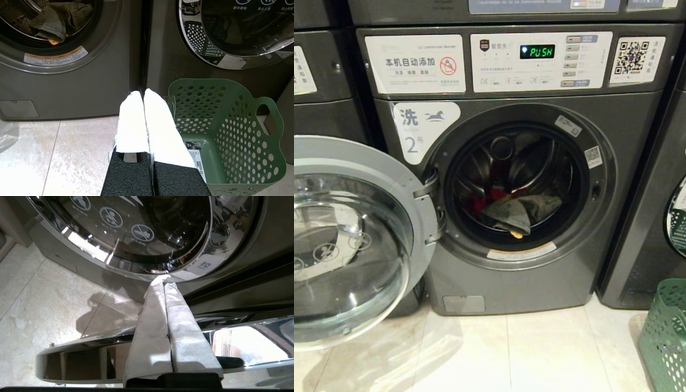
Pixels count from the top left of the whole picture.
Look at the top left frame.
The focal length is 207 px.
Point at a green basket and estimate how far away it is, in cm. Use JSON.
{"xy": [227, 133], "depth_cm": 78.7}
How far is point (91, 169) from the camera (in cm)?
83.5
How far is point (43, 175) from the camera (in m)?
0.82
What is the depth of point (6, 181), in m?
0.80
